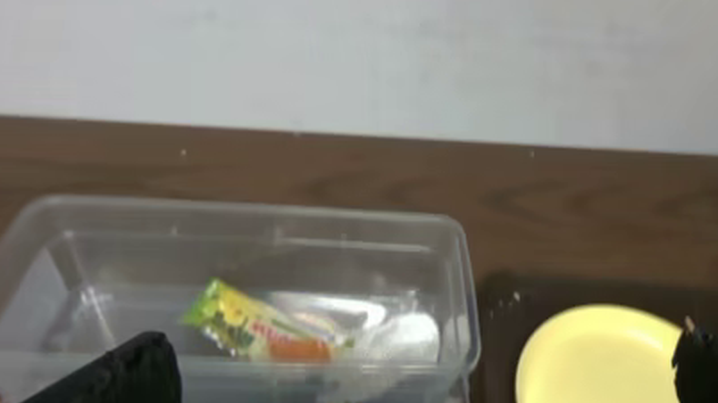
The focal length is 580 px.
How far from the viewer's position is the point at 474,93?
0.649 metres

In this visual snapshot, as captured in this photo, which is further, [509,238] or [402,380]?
[509,238]

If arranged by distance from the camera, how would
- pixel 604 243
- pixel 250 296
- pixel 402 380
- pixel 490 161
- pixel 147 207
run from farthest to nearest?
pixel 490 161 > pixel 604 243 > pixel 250 296 > pixel 147 207 > pixel 402 380

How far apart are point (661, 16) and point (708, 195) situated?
0.219 metres

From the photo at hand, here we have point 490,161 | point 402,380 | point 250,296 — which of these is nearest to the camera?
point 402,380

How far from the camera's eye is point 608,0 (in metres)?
0.569

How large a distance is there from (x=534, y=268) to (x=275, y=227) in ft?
0.812

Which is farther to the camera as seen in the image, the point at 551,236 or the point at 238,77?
the point at 238,77

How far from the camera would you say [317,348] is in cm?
46.2

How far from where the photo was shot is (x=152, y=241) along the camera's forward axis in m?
0.474

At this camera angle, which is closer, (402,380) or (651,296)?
(402,380)

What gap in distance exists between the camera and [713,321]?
50.1cm

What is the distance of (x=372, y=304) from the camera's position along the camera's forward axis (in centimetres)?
49.3

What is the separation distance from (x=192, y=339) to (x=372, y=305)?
0.470ft

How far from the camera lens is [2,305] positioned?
41.1 centimetres

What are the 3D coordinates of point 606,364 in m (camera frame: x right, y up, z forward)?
(0.204, -0.134, 0.467)

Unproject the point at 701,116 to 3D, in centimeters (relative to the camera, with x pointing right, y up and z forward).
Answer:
(41.5, 10.2, 65.5)

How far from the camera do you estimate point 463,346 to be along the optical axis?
14.74 inches

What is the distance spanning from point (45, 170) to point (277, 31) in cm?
27.8

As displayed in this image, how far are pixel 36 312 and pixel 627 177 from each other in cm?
59.6

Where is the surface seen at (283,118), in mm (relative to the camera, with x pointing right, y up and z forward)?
(-86, 98, 683)

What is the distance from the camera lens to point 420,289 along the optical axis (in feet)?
1.622

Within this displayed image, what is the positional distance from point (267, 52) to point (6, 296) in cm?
33.7
